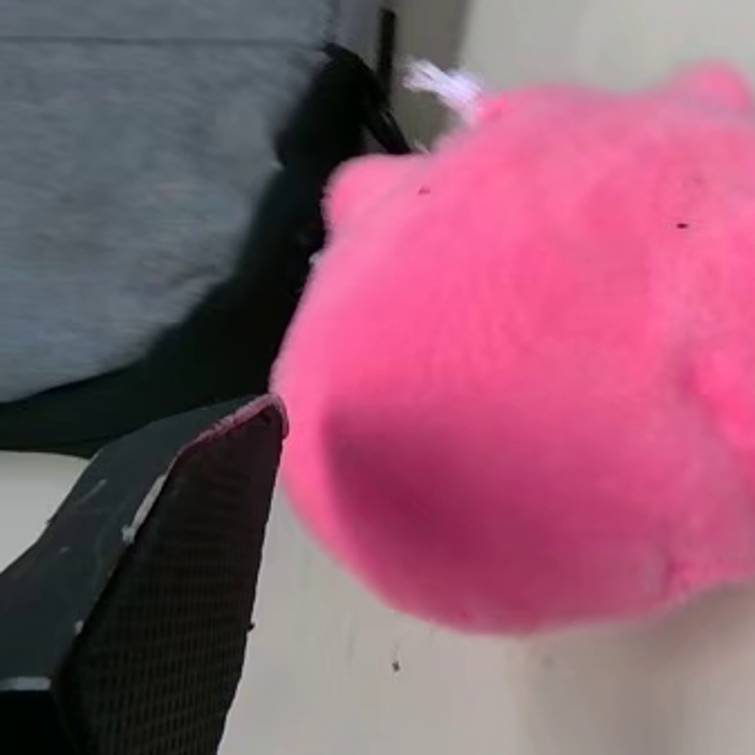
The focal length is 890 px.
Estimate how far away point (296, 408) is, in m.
0.107
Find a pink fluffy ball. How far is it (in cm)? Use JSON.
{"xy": [619, 411], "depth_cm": 10.4}
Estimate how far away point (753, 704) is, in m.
0.122
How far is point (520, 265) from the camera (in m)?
0.105
